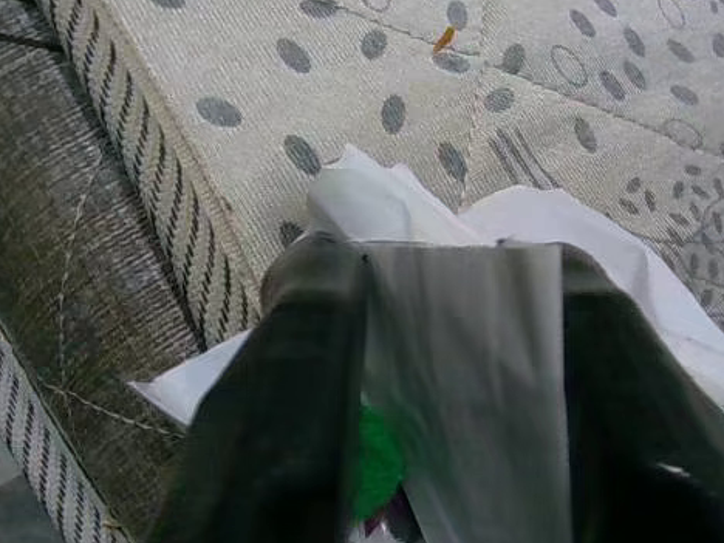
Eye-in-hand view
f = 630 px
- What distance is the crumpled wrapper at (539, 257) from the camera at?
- 64 millimetres
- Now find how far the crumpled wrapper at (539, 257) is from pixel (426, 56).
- 75 millimetres
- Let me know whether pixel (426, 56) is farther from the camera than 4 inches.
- yes
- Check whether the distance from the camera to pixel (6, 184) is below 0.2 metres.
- yes
